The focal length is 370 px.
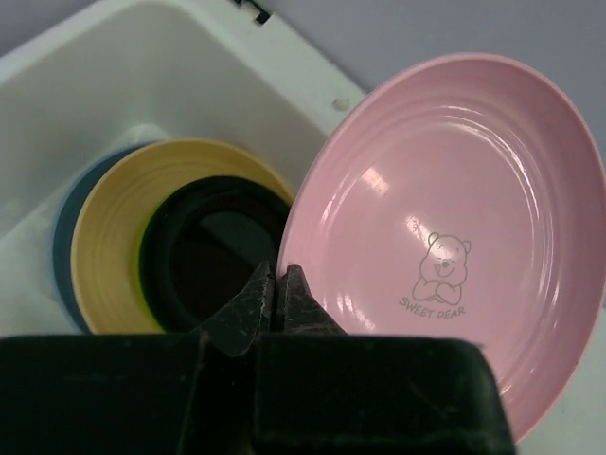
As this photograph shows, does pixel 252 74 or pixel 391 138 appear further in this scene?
pixel 252 74

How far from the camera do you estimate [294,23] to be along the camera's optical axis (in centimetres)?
53.0

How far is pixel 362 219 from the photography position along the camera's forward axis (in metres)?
0.168

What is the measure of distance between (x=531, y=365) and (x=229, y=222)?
0.769 ft

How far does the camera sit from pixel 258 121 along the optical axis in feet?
1.043

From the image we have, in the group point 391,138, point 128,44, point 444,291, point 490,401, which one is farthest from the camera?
point 128,44

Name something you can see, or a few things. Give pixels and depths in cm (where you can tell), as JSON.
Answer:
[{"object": "bin", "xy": [114, 85], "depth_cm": 29.7}, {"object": "blue plate", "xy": [62, 242]}, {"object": "black plate", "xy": [214, 252], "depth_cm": 30.5}, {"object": "peach plate", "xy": [109, 236], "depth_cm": 26.3}, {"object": "pink plate", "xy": [445, 236], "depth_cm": 18.5}]

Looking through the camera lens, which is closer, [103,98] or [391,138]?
[391,138]

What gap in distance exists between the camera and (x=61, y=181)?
326 mm

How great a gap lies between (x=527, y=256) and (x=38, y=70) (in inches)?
12.16

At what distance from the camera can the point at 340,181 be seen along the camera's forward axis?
15.8 cm

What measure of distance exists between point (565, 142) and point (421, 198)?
8.2 cm

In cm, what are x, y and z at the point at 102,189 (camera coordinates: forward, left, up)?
(26.5, 13.8, 3.0)

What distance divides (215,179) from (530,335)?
0.246m

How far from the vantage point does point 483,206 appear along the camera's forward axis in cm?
19.0

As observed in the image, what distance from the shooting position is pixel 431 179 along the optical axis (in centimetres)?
17.8

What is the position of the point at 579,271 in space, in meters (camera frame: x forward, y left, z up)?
(0.204, -0.158, -0.022)

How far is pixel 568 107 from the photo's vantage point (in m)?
0.173
